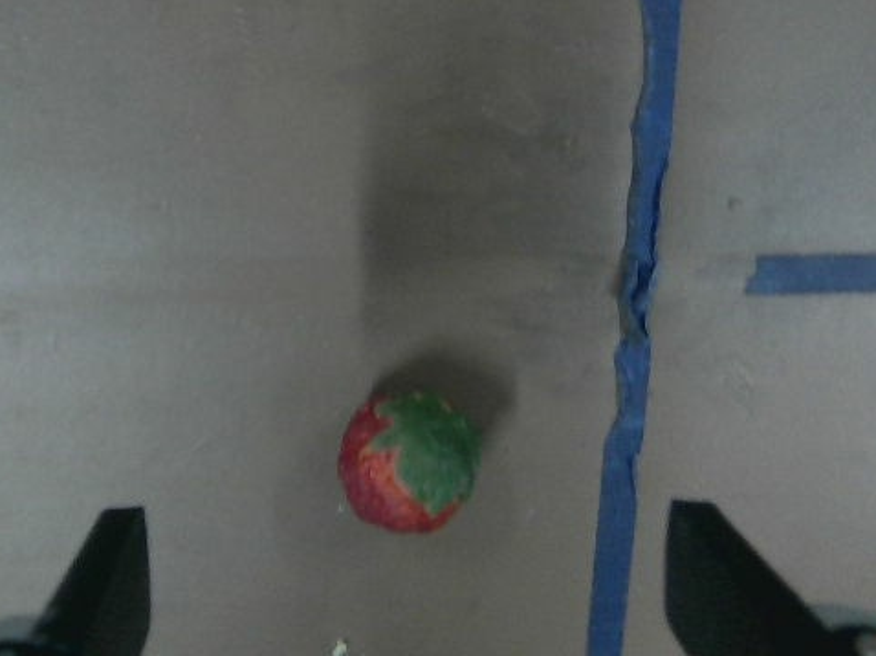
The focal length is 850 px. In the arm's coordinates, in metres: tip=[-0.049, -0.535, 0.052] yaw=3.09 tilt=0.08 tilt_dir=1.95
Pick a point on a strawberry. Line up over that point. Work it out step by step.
Strawberry: pixel (411, 453)
Spot straight below the gripper: (390, 461)
Gap right in the image ~ 0.005 m
Gap up in the image ~ 0.001 m
Image right, in the arm's axes = (cos(yaw), sin(yaw)) = (cos(3.09), sin(3.09)) = (-0.999, 0.052)
Image up, in the arm's axes = (-sin(yaw), cos(yaw)) = (-0.052, -0.999)
Move = gap right * image right + gap up * image up = 0.005 * (-0.999, 0.052) + 0.001 * (-0.052, -0.999) = (-0.005, -0.001) m
New position = tip + move = (-0.049, -0.535) + (-0.005, -0.001) = (-0.054, -0.536) m
Length of the move = sqrt((-0.005)**2 + (-0.001)**2) = 0.005 m
Already lined up (within 0.02 m)? 0.005 < 0.02, so yes
